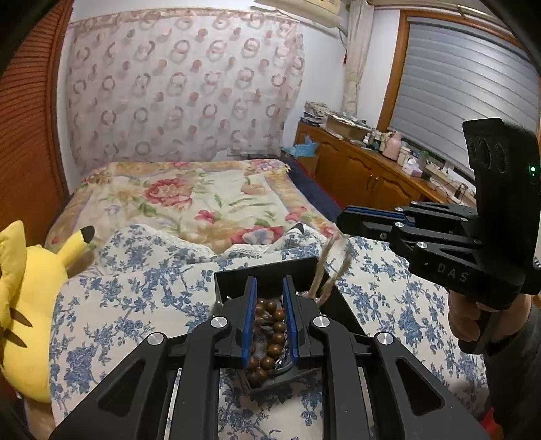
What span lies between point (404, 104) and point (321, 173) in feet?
3.63

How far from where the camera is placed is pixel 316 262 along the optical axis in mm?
261

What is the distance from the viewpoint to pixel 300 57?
154.4cm

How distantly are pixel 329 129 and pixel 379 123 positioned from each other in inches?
20.38

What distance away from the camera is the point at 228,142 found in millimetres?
1915

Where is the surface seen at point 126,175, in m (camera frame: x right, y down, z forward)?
(-0.824, -0.315, 0.957)

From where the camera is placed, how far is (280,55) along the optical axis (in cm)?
147.9

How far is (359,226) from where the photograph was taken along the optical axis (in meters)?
0.15

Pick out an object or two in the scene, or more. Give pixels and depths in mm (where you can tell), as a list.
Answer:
- brown wooden bead string (271,334)
- black box (271,270): 239 mm
- floral quilt (202,196): 957 mm
- yellow Pikachu plush (30,287)
- pale pearl strand (329,267)
- wooden cabinet (372,169): 1381 mm

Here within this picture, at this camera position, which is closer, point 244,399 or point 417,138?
point 244,399

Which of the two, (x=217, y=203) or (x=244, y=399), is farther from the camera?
(x=217, y=203)

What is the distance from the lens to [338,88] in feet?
6.00

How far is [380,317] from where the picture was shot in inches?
10.30

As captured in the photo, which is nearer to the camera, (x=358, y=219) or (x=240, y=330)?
(x=240, y=330)

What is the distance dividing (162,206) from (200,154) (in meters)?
1.24

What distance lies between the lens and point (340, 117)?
1.57 meters

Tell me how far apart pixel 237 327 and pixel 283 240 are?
0.60m

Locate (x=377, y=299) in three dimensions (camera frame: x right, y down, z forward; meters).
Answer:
(0.172, 0.110, 0.289)
